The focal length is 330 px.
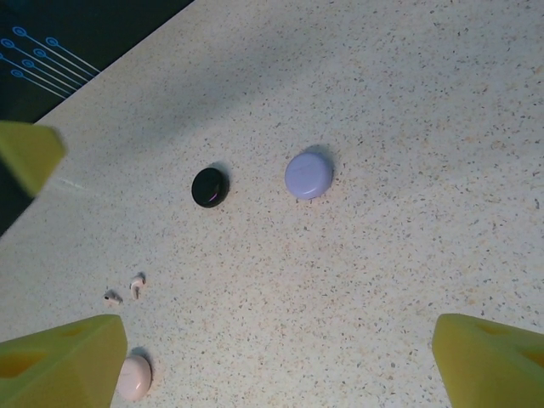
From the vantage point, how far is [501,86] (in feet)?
0.916

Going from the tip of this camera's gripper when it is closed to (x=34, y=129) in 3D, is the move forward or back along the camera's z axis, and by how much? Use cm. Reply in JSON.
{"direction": "forward", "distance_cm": 9.6}

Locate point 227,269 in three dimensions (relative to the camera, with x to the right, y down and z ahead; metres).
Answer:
(-0.052, 0.070, 0.378)

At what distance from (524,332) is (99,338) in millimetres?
101

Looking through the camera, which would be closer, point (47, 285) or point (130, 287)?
point (130, 287)

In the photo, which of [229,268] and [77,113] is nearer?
[229,268]

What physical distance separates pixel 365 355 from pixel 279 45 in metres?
0.361

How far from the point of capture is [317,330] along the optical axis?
312 mm

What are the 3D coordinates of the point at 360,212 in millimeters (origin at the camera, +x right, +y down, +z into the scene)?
(83, 5, 316)

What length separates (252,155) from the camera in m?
0.396

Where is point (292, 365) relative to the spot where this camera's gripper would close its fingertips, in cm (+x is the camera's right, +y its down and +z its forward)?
(1.7, 11.6, 22.3)

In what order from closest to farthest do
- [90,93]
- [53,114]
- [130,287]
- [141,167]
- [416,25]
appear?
[416,25] → [130,287] → [141,167] → [90,93] → [53,114]

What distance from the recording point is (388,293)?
288 millimetres

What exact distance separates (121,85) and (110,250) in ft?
0.948

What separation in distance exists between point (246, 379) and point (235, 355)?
1.02 inches

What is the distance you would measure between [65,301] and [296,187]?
1.412 ft

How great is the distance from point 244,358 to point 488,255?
9.69 inches

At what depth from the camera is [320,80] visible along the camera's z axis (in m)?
0.371

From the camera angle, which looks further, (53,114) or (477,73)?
(53,114)

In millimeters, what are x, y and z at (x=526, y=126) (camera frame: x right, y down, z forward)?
(203, -65, 264)

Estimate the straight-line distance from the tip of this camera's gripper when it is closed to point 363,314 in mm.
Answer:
225

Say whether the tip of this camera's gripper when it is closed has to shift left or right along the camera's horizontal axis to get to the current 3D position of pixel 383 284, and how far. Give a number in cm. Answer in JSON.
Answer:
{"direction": "right", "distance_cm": 9.6}

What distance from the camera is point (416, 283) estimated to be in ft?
0.916

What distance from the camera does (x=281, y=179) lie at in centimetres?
36.8

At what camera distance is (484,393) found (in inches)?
2.85

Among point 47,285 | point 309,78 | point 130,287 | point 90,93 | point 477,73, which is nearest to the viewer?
point 477,73

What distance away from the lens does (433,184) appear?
289mm
